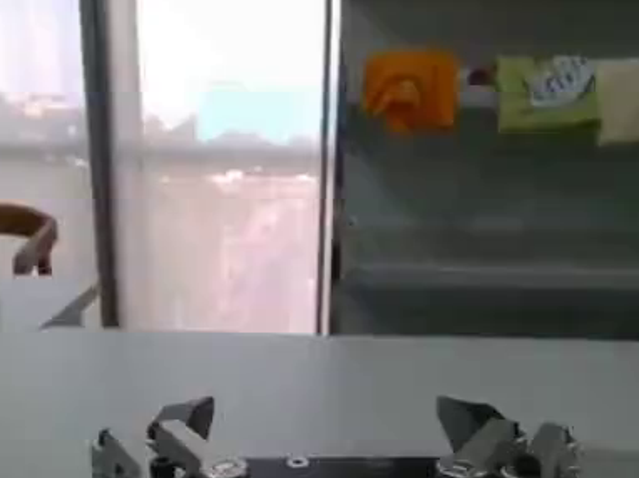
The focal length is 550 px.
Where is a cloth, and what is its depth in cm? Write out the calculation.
Position in the image: (410, 76)
Edges: (363, 91), (457, 91)
Size in the image = 457 - 363 = 94 px
Real size ~ 18.0 cm
Depth = focal length * real size / size in the image = 550 * 18.0 / 94 = 105.3 cm
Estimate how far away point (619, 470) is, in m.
0.38
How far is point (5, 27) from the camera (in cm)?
164.9
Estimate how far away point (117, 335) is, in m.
0.61
